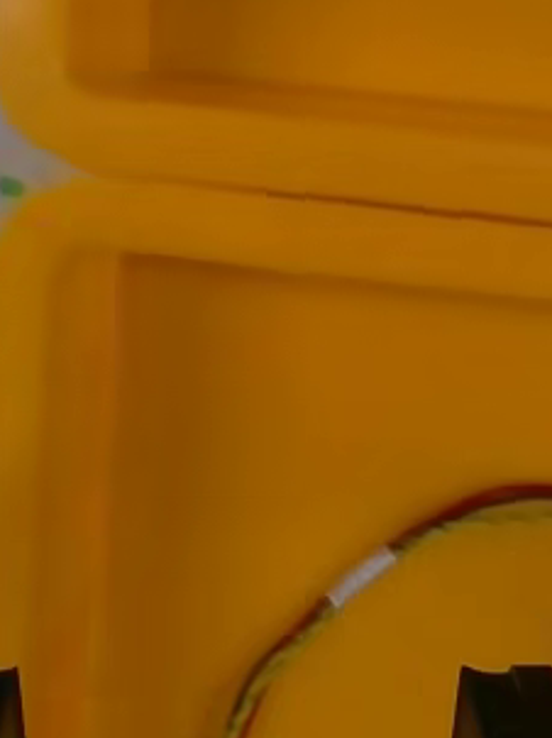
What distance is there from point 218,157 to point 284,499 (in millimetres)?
118

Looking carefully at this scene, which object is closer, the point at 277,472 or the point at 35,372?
the point at 35,372

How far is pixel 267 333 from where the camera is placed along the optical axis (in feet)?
0.86

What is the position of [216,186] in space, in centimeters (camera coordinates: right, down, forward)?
(-1.2, -3.7, 19.0)

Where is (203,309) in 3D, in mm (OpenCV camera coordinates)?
(-20, -17, 263)

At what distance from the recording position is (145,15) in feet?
0.78

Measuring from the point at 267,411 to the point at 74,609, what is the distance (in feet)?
0.25

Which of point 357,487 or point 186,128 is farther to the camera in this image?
point 357,487

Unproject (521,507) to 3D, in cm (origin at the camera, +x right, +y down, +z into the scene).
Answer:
(6.7, 3.7, 27.2)

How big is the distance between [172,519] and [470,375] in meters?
0.09

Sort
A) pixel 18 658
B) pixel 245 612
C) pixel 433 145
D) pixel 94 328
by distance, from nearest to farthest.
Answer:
1. pixel 433 145
2. pixel 18 658
3. pixel 94 328
4. pixel 245 612

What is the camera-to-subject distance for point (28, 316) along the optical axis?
0.20m

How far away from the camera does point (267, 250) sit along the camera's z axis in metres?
0.19

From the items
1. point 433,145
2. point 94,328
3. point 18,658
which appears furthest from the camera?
point 94,328

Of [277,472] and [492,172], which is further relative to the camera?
[277,472]

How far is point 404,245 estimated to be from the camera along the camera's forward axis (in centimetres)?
19.1

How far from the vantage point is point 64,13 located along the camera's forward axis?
0.596 ft

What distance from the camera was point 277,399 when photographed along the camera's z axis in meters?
0.27

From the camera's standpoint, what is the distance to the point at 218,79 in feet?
0.80

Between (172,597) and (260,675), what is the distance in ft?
0.11

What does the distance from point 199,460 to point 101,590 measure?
0.05 meters

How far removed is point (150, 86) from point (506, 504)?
0.15 m

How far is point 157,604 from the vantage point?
0.948 ft
